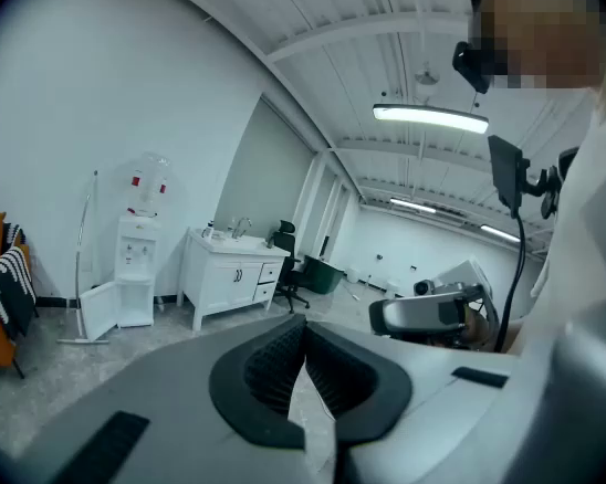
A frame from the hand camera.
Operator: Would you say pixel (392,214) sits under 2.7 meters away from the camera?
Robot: No.
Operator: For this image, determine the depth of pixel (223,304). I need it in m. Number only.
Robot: 1.46
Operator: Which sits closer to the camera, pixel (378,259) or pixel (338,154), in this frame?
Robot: pixel (338,154)
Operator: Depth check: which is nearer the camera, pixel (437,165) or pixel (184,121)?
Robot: pixel (184,121)
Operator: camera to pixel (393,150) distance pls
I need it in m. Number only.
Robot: 2.39
